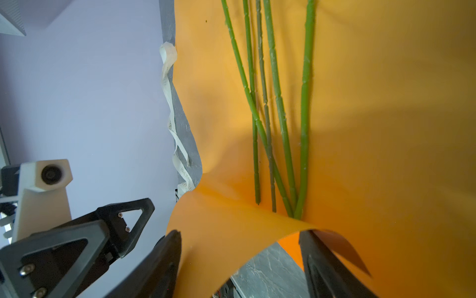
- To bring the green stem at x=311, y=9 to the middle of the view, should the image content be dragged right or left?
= left
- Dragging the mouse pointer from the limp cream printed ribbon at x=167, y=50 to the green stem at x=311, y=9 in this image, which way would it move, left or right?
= right
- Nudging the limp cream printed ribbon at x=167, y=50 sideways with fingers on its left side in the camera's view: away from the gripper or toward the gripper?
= toward the gripper
